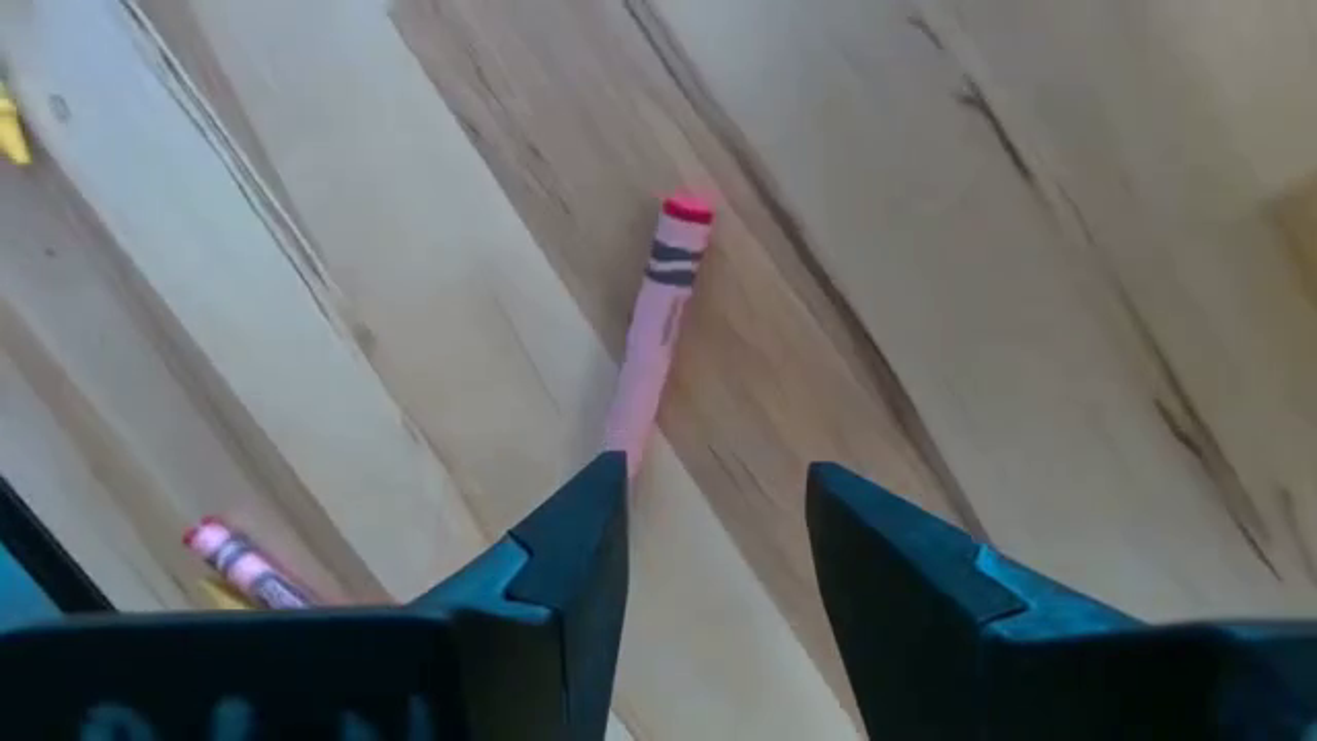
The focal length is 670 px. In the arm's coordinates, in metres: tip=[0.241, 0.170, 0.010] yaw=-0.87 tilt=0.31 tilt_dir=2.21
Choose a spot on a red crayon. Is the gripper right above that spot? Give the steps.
Red crayon: at (655, 330)
Where the gripper would land: (758, 437)
Gap right in the image ≈ -0.019 m
Gap up in the image ≈ 0.021 m
Image right, in the arm's axes = (cos(yaw), sin(yaw)) = (cos(-0.87), sin(-0.87)) = (0.645, -0.764)
Image up, in the arm's axes = (-sin(yaw), cos(yaw)) = (0.764, 0.645)
Move = gap right · image right + gap up · image up = -0.019 · (0.645, -0.764) + 0.021 · (0.764, 0.645) = (0.004, 0.028) m
New position = tip + move = (0.241, 0.170) + (0.004, 0.028) = (0.245, 0.198) m
Length of the move = √(0.004² + 0.028²) = 0.028 m
Lined up (within 0.02 m)? 0.028 ≥ 0.02, so no
